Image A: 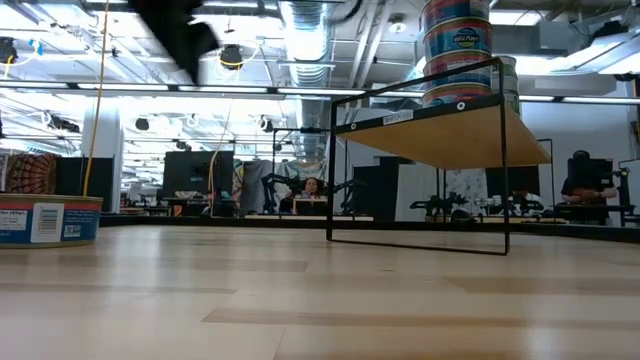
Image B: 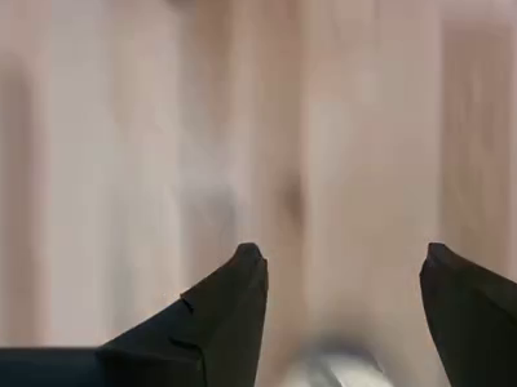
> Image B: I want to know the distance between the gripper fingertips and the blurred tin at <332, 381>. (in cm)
19.9 cm in a straight line.
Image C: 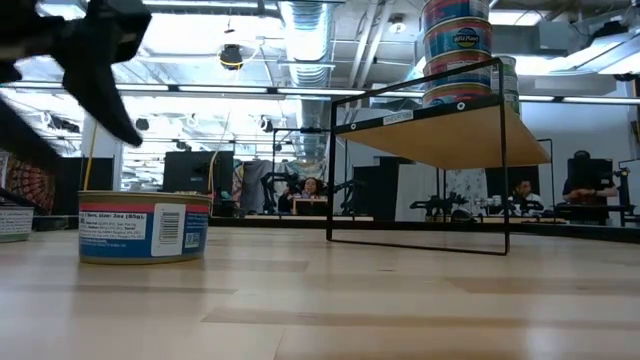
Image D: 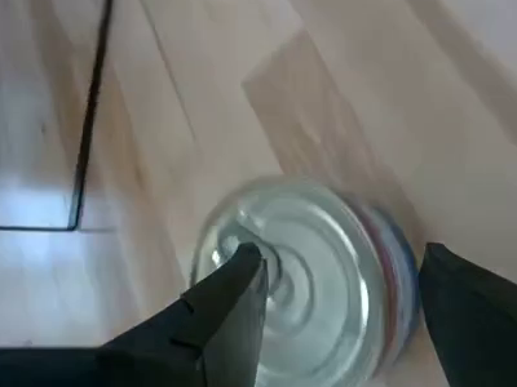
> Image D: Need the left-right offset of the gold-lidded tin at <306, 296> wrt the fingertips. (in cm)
0.9 cm left, more or less.
